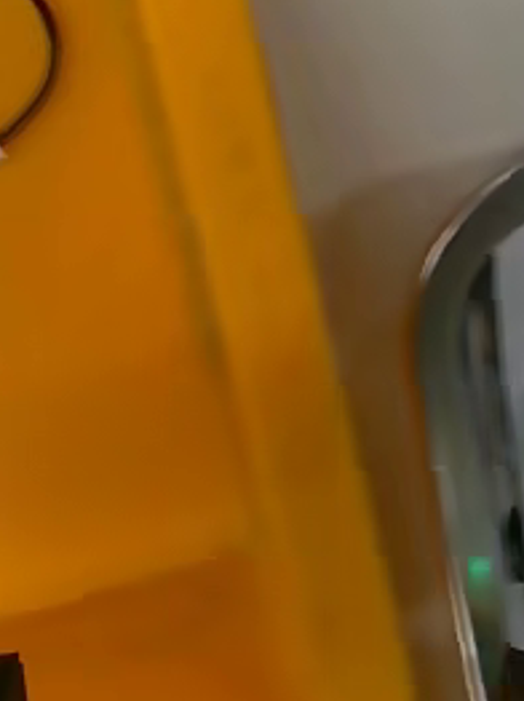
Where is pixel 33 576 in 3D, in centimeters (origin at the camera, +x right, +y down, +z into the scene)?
(-5.4, 5.3, 26.0)

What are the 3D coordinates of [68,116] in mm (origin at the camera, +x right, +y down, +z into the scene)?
(-41, -50, 220)

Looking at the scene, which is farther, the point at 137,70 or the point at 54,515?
the point at 54,515

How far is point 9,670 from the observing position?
0.343ft

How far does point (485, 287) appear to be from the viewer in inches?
9.56

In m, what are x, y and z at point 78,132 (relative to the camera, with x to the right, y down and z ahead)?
(-0.039, -0.047, 0.222)

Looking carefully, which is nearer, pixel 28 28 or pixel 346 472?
pixel 346 472

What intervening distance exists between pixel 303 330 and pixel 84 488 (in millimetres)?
99

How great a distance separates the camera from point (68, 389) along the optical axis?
24.3cm

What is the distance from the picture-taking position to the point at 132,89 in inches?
8.65

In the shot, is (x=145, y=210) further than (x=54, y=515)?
No

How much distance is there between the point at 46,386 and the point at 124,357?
19mm

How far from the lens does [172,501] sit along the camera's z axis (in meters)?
0.257

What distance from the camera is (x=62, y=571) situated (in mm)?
261

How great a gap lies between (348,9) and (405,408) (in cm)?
9.5

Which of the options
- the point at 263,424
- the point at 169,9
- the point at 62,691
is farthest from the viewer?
the point at 62,691

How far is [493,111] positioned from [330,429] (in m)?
0.093

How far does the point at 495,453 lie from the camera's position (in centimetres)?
25.7

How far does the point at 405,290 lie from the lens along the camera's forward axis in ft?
0.802

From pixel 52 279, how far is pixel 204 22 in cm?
9.4

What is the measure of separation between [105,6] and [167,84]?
0.066 meters

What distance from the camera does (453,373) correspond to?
0.746ft

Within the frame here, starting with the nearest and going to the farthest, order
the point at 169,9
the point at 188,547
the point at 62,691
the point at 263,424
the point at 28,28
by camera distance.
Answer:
1. the point at 169,9
2. the point at 263,424
3. the point at 28,28
4. the point at 62,691
5. the point at 188,547
